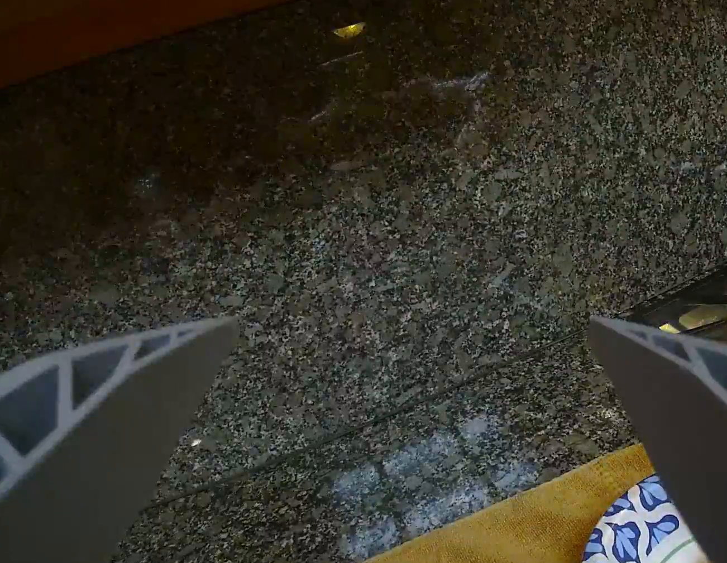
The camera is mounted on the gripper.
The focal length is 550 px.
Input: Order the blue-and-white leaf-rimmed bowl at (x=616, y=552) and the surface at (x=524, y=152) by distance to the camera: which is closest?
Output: the blue-and-white leaf-rimmed bowl at (x=616, y=552)
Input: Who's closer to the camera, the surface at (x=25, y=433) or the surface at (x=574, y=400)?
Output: the surface at (x=25, y=433)
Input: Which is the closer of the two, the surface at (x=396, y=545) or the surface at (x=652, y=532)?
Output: the surface at (x=652, y=532)
